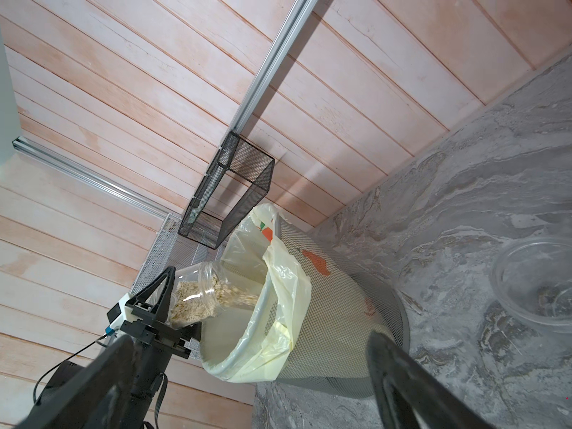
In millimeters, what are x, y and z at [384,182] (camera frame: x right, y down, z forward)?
(239, -74, 632)

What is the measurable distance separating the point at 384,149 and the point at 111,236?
0.844 m

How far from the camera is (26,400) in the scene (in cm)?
47.1

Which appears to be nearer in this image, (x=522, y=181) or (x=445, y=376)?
(x=445, y=376)

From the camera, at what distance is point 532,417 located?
11.70 inches

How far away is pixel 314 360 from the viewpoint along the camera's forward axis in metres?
0.356

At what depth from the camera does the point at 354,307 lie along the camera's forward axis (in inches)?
15.58

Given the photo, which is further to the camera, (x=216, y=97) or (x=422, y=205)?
(x=216, y=97)

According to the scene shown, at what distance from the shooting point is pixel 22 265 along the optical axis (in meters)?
0.562

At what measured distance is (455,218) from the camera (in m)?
0.451

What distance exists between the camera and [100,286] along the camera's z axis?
64.6 cm

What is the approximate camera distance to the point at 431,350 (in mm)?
397

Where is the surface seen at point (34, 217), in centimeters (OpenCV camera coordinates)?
(-75.5, 1.0, 62.2)

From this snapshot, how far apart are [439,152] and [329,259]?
12.93 inches

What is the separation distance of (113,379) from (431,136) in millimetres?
653

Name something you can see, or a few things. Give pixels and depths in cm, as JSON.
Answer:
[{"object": "tilted jar", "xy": [207, 294], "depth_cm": 34.3}]

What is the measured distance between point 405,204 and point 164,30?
0.621 metres

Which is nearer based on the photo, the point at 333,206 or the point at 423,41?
the point at 423,41
